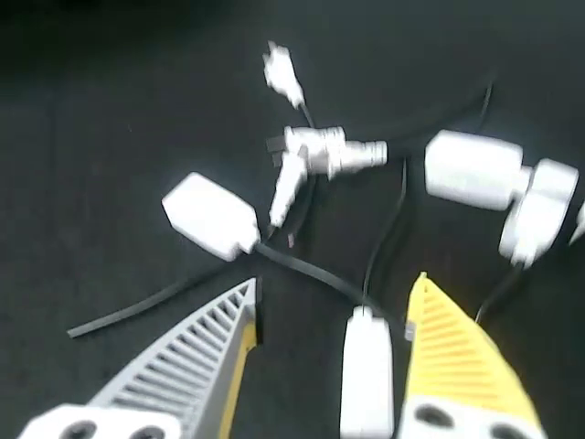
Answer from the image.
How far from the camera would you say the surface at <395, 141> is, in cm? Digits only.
28.4

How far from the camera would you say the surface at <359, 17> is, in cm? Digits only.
35.9

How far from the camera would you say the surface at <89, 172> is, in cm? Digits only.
27.5

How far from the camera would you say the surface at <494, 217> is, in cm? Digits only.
25.0

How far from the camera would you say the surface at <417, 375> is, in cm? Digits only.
9.1

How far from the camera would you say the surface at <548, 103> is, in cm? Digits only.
30.0

